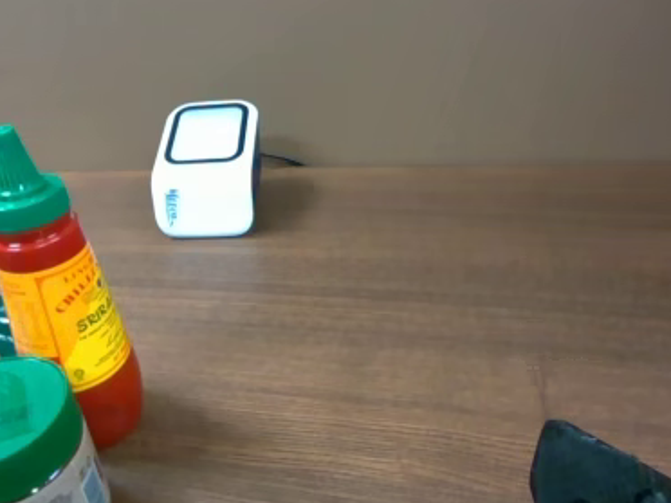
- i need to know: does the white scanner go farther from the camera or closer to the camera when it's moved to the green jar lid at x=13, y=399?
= closer
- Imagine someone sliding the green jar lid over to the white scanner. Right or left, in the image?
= right
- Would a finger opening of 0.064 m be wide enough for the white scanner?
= no
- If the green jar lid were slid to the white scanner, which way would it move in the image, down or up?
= up
